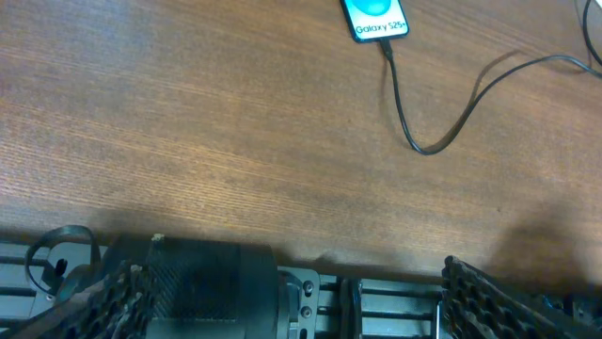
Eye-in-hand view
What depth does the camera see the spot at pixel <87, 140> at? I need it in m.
0.254 m
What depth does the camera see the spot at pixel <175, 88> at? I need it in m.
0.282 m
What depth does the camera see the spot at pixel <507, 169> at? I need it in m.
0.383 m
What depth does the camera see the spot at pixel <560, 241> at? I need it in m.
0.388 m
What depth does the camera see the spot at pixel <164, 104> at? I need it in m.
0.277 m
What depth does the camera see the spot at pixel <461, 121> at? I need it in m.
0.374 m
